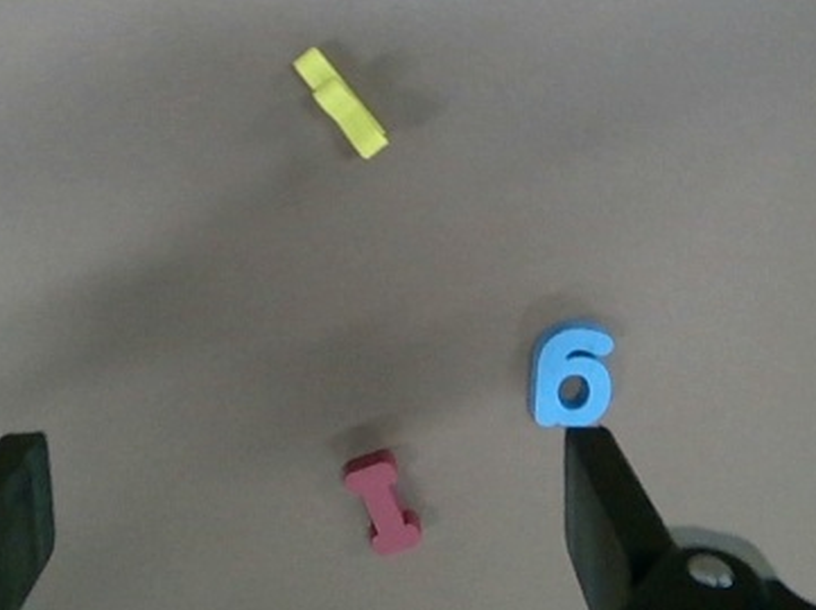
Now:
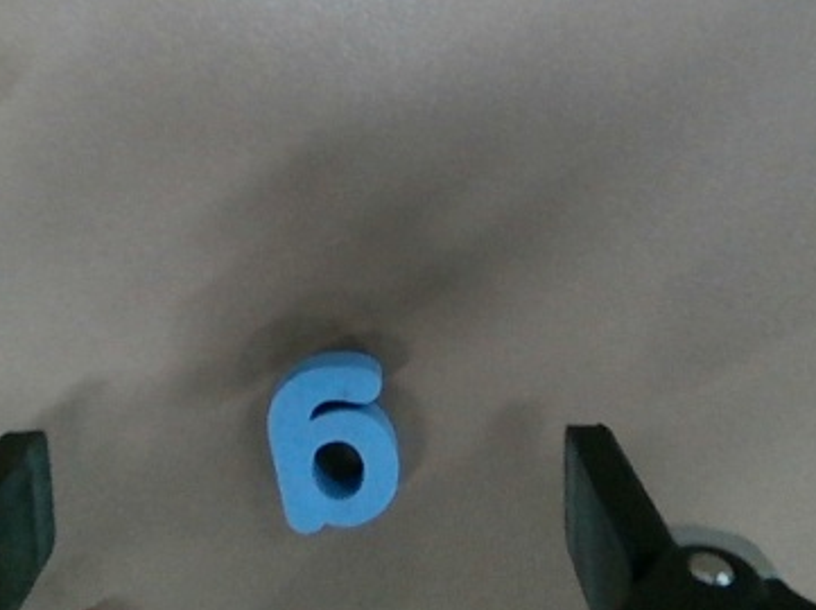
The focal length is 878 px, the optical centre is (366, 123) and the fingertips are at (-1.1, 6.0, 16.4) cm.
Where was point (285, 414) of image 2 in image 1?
[551, 355]
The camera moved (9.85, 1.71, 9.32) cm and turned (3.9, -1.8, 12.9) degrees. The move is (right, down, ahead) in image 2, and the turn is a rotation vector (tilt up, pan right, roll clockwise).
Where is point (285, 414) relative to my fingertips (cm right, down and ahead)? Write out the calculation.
In image 1: (551, 355)
Lens distortion: small
With the camera's turn undone = (551, 355) rotated by (-3.9, 1.8, -12.9) degrees = (639, 370)
Shift in x = 639 - 285 = 354 px
Pixels from centre = 639 - 366 = 273 px
Depth = (focal length * move right - pixels from centre * move ahead) / shift = (878 * 9.85 - 273 * 9.32) / 354 = (8648.3 - 2544.36) / 354 = 6103.94 / 354 = 17.2 cm
Right of the camera = (x - centre x) * depth / focal length = (285 - 366) * 17.2 / 878 = -1.6 cm
Down from the camera = (y - centre y) * depth / focal length = (414 - 123) * 17.2 / 878 = 5.7 cm
From the fingertips = (right, down, depth) - fingertips = (-1.6, 5.7, 17.2) - (-1.1, 6.0, 16.4) = (-0.5, -0.3, 0.8) cm
Is that point where the fingertips would close? maybe
